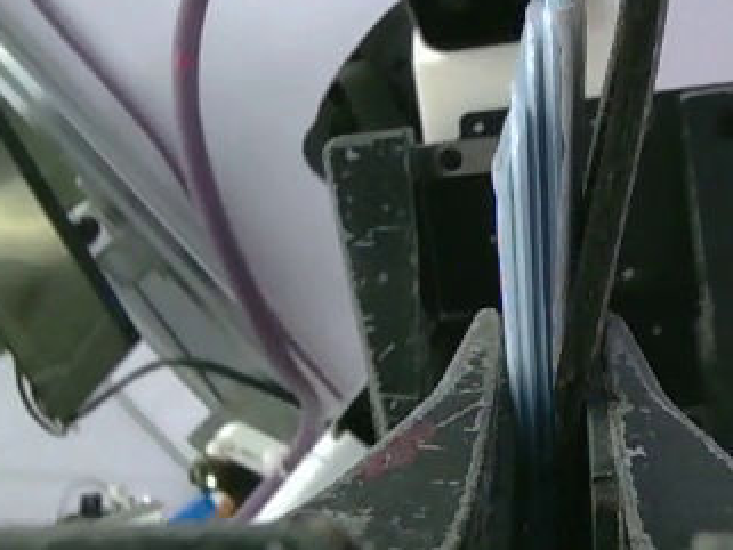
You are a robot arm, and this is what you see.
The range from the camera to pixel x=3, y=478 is 377.5 cm.
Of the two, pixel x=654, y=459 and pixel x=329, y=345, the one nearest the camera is pixel x=654, y=459.
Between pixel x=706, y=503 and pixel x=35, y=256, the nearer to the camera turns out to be pixel x=706, y=503.
